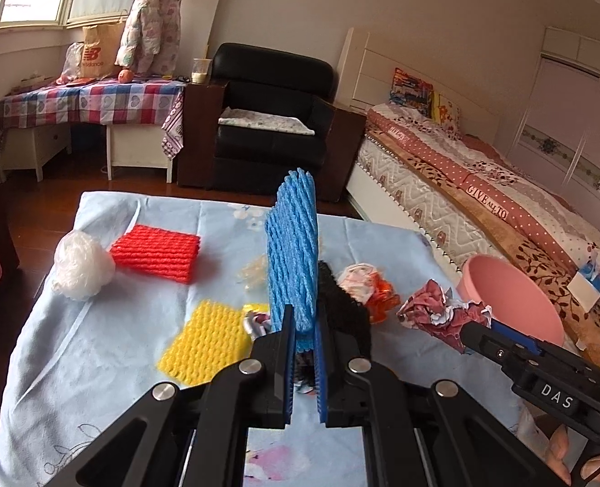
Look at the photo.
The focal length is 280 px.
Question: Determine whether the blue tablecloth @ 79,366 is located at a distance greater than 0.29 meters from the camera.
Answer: No.

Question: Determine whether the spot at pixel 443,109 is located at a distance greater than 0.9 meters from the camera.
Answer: Yes.

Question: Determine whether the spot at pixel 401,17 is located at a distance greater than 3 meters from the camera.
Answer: No.

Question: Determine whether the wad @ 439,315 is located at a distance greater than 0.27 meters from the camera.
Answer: No.

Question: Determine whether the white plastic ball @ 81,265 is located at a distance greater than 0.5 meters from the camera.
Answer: No.

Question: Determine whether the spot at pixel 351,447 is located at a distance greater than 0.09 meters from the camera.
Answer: Yes.

